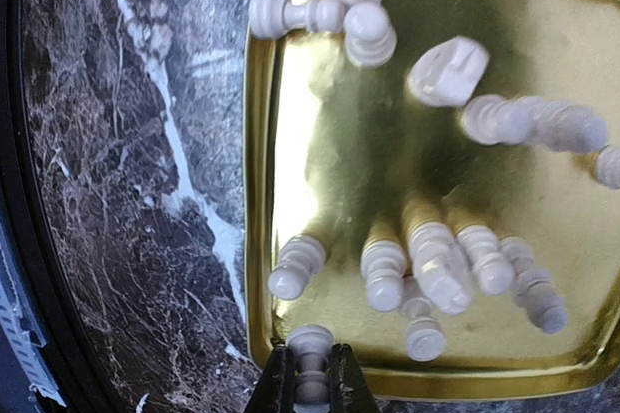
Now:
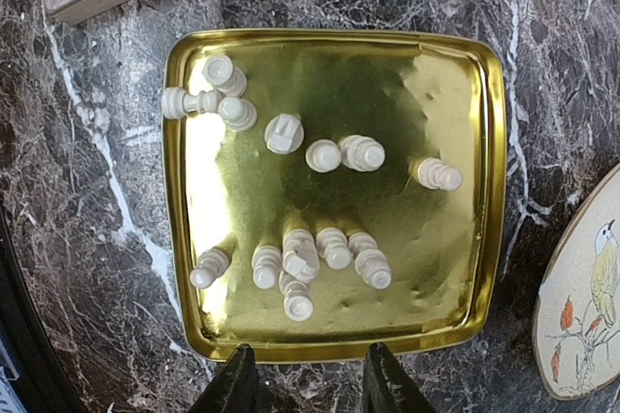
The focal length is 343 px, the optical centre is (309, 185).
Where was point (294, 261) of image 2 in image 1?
[443, 283]
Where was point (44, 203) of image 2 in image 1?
[79, 150]
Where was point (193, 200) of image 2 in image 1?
[285, 162]
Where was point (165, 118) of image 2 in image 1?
[253, 38]
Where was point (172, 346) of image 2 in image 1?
[229, 349]
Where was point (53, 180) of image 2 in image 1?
[92, 120]
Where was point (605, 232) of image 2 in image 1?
out of view
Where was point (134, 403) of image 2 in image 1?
[172, 399]
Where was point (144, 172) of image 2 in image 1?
[215, 115]
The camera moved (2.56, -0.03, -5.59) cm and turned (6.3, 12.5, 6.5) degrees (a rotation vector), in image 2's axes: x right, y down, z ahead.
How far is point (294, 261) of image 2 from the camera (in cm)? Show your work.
In image 1: (443, 283)
Lens distortion: too large to triangulate
Estimated depth ≈ 13.9 cm
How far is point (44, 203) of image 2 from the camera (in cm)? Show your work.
In image 1: (79, 150)
Lens distortion: too large to triangulate
Estimated depth ≈ 16.6 cm
